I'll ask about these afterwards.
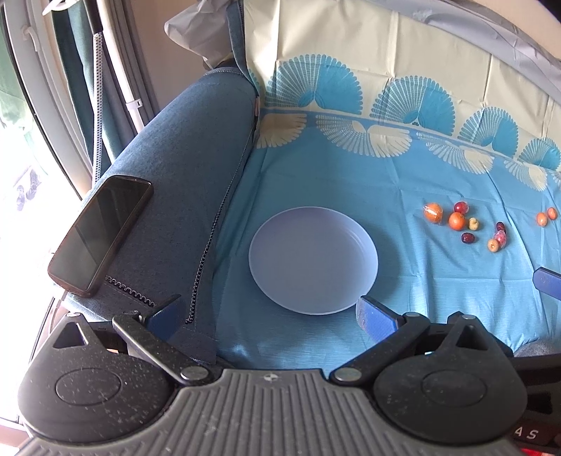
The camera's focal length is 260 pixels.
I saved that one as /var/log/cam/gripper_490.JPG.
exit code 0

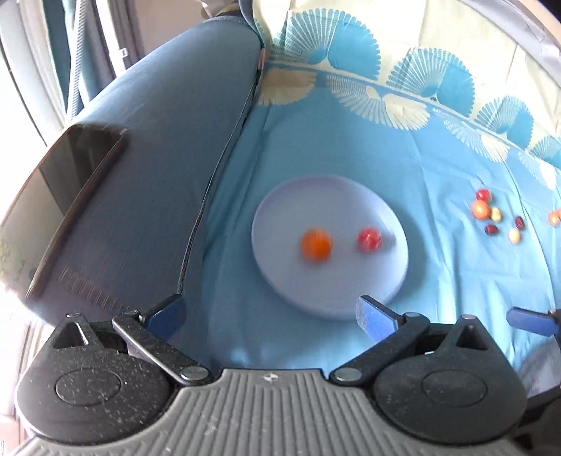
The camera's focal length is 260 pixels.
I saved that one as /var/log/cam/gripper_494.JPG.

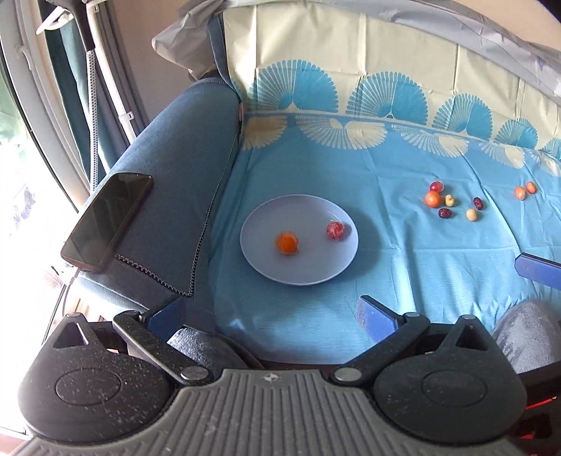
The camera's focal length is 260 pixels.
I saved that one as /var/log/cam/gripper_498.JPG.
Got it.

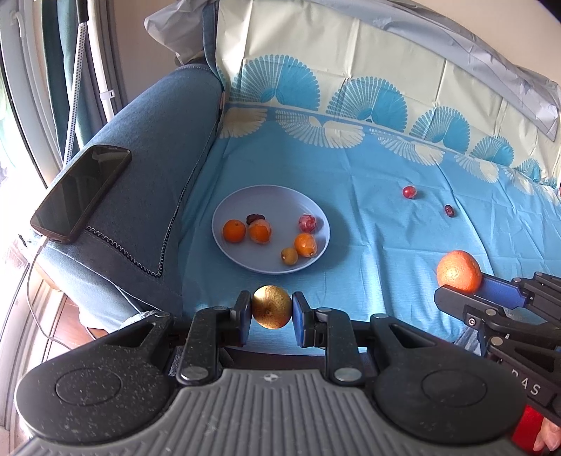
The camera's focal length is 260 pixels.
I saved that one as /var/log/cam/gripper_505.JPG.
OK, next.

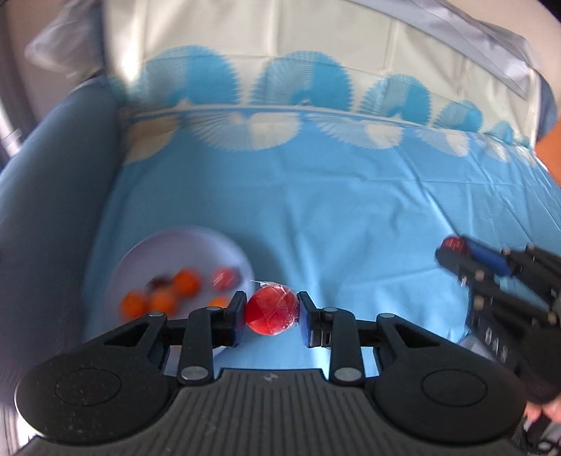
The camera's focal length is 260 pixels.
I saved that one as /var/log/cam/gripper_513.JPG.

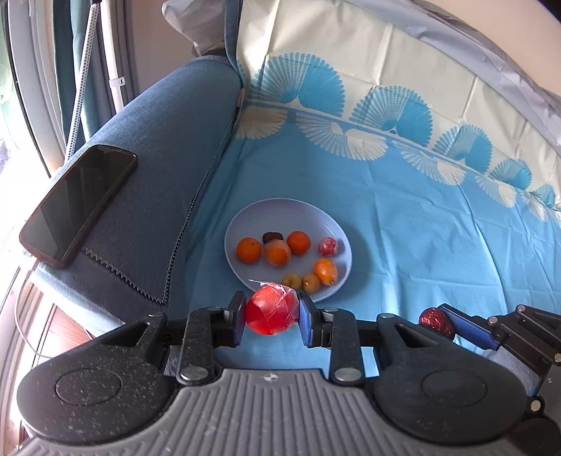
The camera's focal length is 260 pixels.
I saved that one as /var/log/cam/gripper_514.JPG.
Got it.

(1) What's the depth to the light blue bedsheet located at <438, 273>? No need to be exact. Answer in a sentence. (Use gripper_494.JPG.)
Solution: The distance between the camera and the light blue bedsheet located at <438, 273> comes out to 32 cm.
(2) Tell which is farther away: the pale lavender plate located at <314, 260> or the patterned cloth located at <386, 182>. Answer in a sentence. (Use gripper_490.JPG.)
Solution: Depth comparison of the pale lavender plate located at <314, 260> and the patterned cloth located at <386, 182>: the farther is the patterned cloth.
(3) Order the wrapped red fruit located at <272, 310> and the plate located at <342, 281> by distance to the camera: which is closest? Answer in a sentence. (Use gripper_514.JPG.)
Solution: Weighing the wrapped red fruit located at <272, 310> against the plate located at <342, 281> for camera distance, the nearer is the wrapped red fruit.
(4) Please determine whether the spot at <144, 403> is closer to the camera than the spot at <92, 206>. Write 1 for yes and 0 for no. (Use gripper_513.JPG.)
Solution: 1
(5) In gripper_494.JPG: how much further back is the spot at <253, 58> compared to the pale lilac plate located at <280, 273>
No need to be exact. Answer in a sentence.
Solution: Relative to the camera, the spot at <253, 58> is deeper than the pale lilac plate located at <280, 273> by 17 cm.
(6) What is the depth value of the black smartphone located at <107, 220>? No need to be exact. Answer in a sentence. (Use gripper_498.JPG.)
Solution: The distance between the camera and the black smartphone located at <107, 220> comes out to 29 cm.
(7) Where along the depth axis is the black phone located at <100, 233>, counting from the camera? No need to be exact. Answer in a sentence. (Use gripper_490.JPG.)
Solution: The estimated depth of the black phone located at <100, 233> from the camera is 25 cm.
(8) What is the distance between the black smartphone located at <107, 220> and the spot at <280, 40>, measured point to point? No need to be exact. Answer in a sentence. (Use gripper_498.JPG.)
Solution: The distance from the black smartphone located at <107, 220> to the spot at <280, 40> is 64 cm.
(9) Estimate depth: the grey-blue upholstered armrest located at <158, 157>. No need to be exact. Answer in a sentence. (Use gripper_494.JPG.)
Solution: Along the camera's viewing axis, the grey-blue upholstered armrest located at <158, 157> is 22 cm out.
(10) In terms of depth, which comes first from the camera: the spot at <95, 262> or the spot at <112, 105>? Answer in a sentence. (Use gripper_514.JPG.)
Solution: Depth-wise, of the spot at <95, 262> and the spot at <112, 105>, the nearer is the spot at <95, 262>.
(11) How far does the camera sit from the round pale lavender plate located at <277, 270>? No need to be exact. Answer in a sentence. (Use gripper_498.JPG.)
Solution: The z-distance from the camera to the round pale lavender plate located at <277, 270> is 41 cm.
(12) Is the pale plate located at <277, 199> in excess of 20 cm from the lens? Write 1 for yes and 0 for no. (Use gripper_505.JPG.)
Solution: 1
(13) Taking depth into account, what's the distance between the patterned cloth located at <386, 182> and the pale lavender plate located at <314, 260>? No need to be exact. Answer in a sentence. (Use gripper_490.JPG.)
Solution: From the patterned cloth located at <386, 182> to the pale lavender plate located at <314, 260> it is 27 cm.
